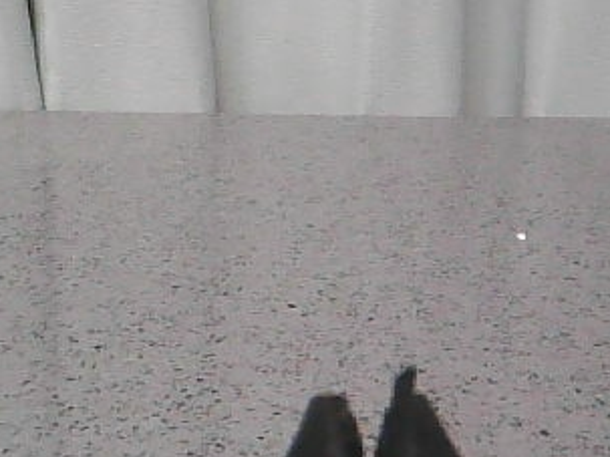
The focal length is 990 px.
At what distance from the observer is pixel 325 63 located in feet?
2.071

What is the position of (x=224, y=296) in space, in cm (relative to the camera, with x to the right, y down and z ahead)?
(-3.1, 2.7, 39.2)

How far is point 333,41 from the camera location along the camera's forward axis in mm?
622

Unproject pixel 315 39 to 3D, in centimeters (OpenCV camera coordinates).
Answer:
(0.6, -12.1, 62.8)

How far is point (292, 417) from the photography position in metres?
0.312

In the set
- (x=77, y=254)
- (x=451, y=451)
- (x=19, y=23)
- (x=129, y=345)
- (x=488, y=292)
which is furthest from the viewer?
(x=19, y=23)

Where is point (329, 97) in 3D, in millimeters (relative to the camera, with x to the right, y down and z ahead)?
(16, -85, 638)

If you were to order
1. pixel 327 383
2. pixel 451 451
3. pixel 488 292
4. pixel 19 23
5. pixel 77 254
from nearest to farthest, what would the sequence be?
1. pixel 451 451
2. pixel 327 383
3. pixel 488 292
4. pixel 77 254
5. pixel 19 23

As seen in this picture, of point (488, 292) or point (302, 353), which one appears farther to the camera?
point (488, 292)

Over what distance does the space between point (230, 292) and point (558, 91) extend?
326 millimetres

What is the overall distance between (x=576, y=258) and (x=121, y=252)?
0.196 meters

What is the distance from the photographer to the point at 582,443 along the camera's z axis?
29.8 centimetres

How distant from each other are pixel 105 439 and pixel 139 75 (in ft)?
1.175

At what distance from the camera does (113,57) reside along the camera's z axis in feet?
2.023

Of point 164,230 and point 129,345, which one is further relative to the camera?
point 164,230

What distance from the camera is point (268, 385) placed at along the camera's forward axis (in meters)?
0.330

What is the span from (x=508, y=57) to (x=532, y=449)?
1.285 feet

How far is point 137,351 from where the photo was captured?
352 millimetres

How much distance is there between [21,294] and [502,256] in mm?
198

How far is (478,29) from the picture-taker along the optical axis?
63.5cm

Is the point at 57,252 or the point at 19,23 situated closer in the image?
the point at 57,252

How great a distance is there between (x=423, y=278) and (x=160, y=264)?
0.110 metres

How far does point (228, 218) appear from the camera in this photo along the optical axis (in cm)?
46.8
